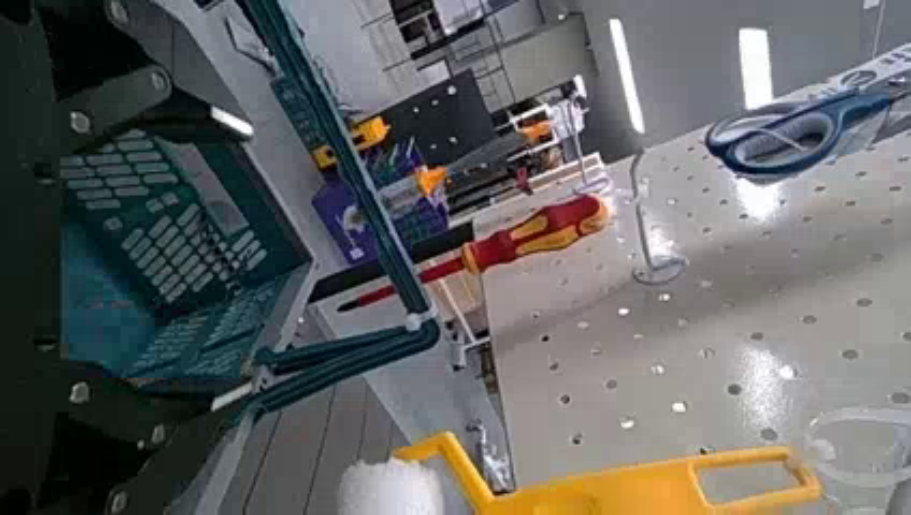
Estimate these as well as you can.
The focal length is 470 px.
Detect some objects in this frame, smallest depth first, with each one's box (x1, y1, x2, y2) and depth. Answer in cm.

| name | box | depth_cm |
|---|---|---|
| blue handled scissors | [705, 73, 911, 180] | 27.6 |
| red and yellow screwdriver | [337, 195, 610, 311] | 30.4 |
| teal plastic basket | [60, 131, 312, 382] | 38.5 |
| purple box | [312, 146, 447, 264] | 255.3 |
| yellow plastic tool | [312, 116, 391, 170] | 271.8 |
| black pegboard panel | [380, 71, 496, 165] | 305.4 |

